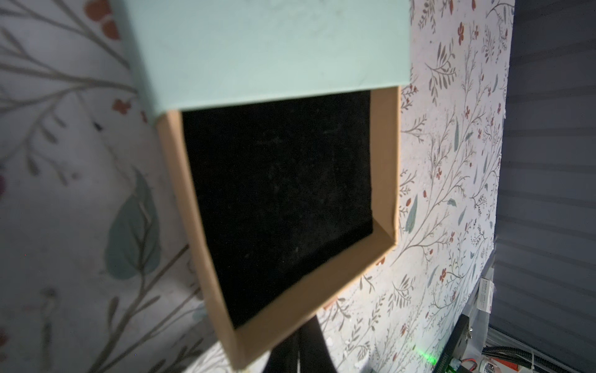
How much distance separates the camera from the kraft drawer at x=277, y=194?
8.1 centimeters.
In the wrist camera image, what side-to-side and up-down translation aligns the tool tip with the kraft drawer at x=277, y=194?
About 0.8 centimeters to the left and 4.9 centimeters up.
